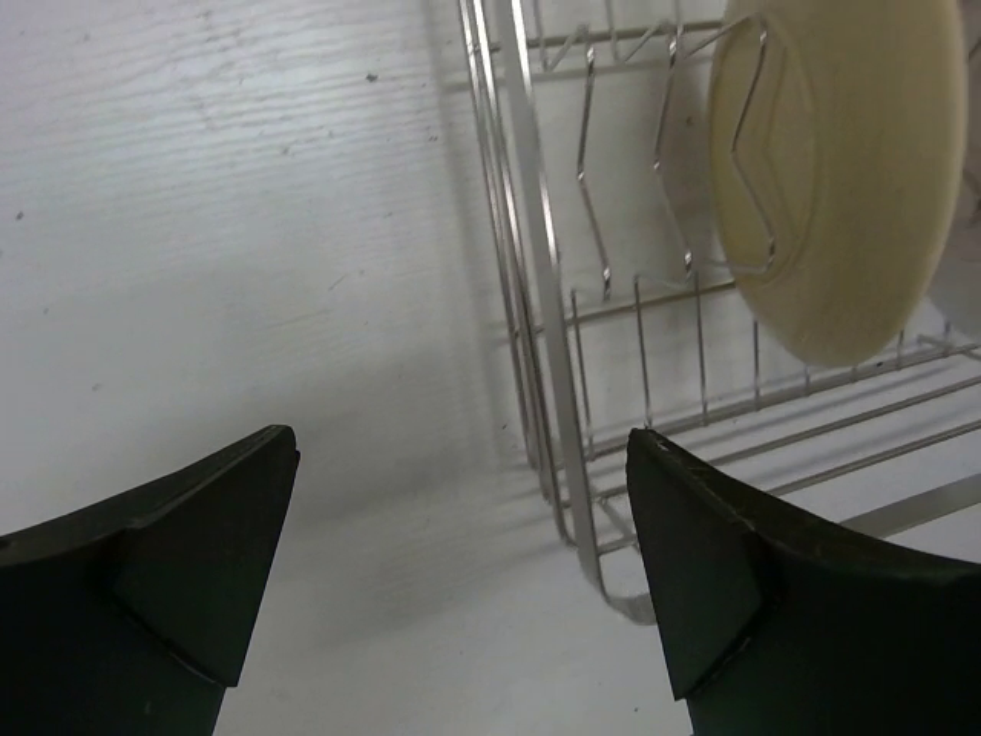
Using clock directions with 12 straight ahead, is the tan plate near (853,137) nearer 9 o'clock or 3 o'clock for someone behind the camera facing the same way?
=> 3 o'clock
If you faced the camera, which of your ears, left or right, would be farther from the tan plate near (853,137)?
=> right
